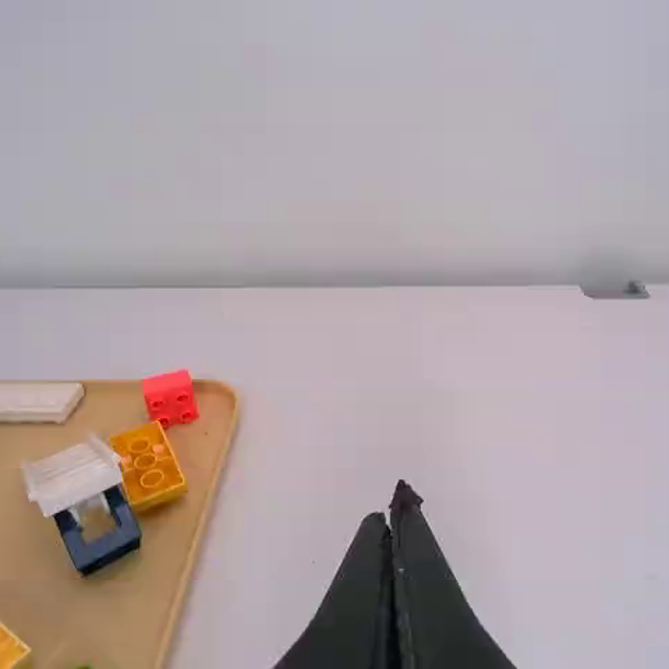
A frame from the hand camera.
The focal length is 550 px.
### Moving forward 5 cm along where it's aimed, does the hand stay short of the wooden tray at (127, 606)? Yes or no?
yes

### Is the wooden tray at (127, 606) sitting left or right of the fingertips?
left

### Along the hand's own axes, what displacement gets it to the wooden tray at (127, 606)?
left: 13.3 cm, down: 16.9 cm and forward: 11.5 cm

